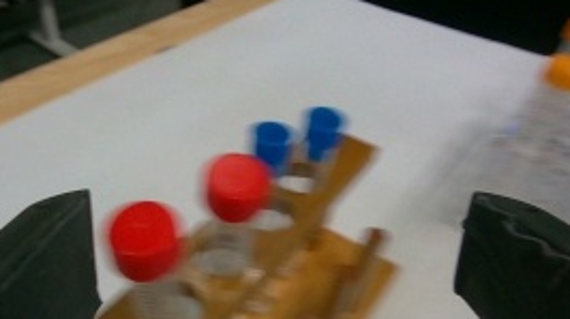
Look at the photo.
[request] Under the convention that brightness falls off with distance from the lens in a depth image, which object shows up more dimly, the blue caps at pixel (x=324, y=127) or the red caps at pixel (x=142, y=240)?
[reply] The blue caps.
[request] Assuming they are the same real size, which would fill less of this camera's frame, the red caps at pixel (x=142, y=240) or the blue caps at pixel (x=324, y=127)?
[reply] The blue caps.
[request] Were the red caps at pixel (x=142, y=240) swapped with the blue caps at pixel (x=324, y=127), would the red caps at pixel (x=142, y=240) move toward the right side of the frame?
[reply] Yes.
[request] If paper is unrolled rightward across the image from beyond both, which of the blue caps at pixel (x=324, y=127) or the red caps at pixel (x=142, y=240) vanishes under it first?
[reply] The red caps.
